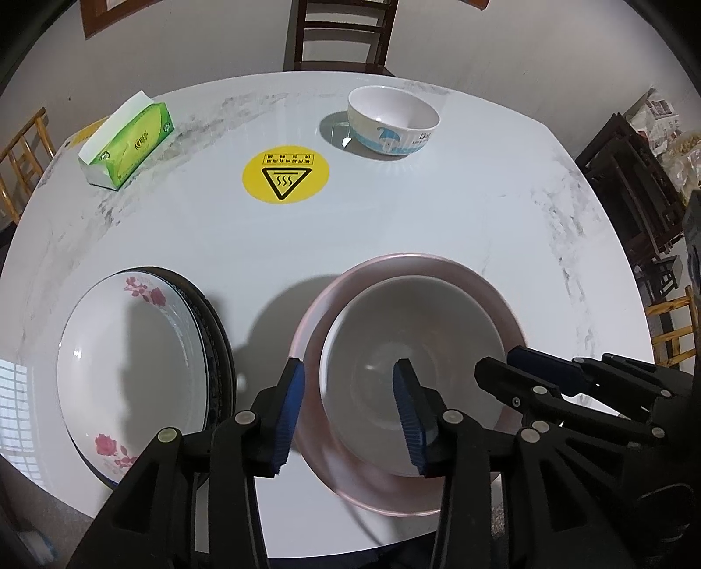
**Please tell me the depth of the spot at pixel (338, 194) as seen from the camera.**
Around 0.271 m.

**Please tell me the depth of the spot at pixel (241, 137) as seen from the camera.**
Around 0.291 m.

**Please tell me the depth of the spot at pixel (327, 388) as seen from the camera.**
Around 0.133 m.

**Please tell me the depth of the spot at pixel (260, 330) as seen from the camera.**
Around 0.210 m.

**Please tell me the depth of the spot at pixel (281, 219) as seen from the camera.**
Around 0.250 m.

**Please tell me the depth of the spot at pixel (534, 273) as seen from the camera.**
Around 0.276 m.

